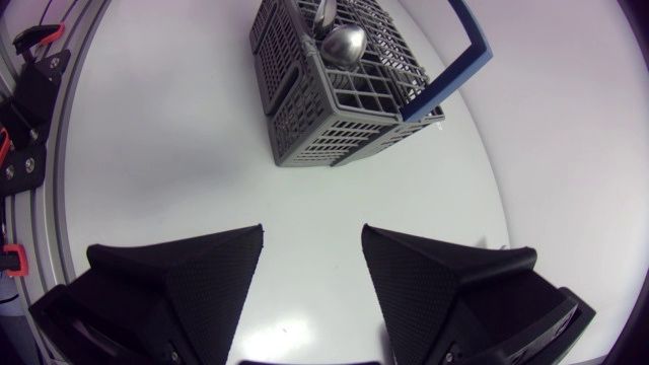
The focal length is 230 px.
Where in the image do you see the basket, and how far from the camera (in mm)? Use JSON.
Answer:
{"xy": [325, 121], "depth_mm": 148}

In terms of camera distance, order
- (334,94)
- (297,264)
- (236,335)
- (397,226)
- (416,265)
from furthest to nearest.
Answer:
(397,226) > (297,264) > (236,335) > (334,94) > (416,265)

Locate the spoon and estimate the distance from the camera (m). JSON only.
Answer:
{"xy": [345, 45], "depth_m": 0.138}

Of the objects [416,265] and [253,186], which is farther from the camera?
[253,186]

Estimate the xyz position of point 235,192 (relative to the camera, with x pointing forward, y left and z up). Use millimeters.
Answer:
(212, 76, -20)

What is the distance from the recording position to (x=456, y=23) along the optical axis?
1.754ft

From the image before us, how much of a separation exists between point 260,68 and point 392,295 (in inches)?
10.39

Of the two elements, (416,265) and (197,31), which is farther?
(197,31)

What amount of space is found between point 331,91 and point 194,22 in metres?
0.268

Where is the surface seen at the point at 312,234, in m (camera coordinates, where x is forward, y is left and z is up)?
(0.234, 0.002, -0.067)

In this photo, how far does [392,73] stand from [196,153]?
0.654 ft

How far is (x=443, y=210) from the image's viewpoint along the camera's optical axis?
1.164ft

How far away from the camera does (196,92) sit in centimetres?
22.2

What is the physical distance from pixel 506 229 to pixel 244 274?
0.752 meters

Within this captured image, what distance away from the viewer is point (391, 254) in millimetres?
78

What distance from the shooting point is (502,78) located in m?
0.469

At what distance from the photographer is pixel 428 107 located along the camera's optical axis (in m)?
0.153

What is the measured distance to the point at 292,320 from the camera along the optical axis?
19.3 centimetres

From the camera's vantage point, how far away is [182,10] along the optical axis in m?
0.243
